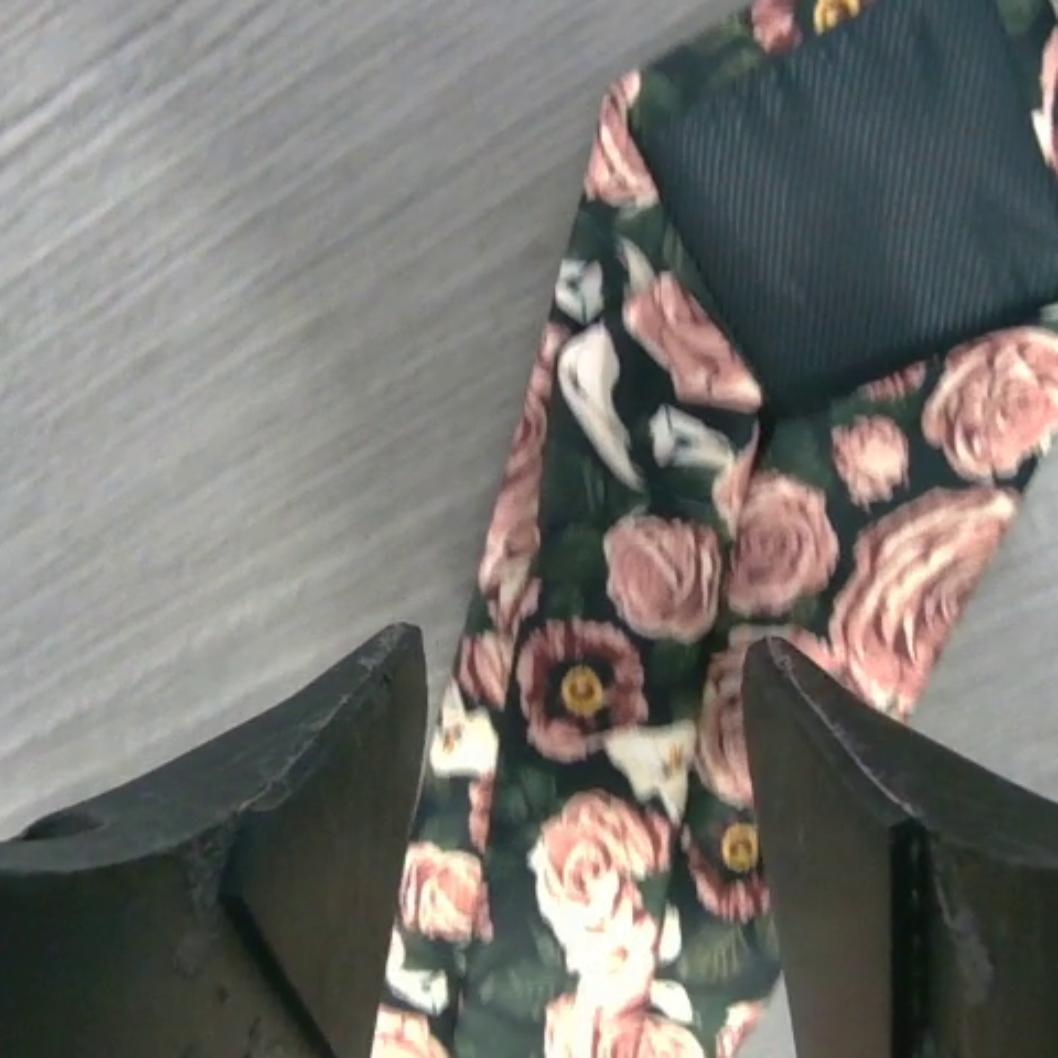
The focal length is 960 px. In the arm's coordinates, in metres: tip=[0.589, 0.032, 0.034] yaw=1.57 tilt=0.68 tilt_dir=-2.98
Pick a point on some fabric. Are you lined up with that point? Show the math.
Fabric: at (816, 353)
Spot straight below the gripper: (586, 646)
Gap right in the picture ≈ 0.034 m
Gap up in the picture ≈ 0.046 m
Picture right, in the arm's axes = (cos(yaw), sin(yaw)) = (cos(1.57), sin(1.57)) = (0.001, 1.000)
Picture up, in the arm's axes = (-sin(yaw), cos(yaw)) = (-1.000, 0.001)
Move = gap right · picture right + gap up · picture up = 0.034 · (0.001, 1.000) + 0.046 · (-1.000, 0.001) = (-0.046, 0.034) m
New position = tip + move = (0.589, 0.032) + (-0.046, 0.034) = (0.543, 0.066) m
Distance to move = √((-0.046)² + 0.034²) = 0.057 m
Lined up (within 0.02 m)? 0.057 ≥ 0.02, so no
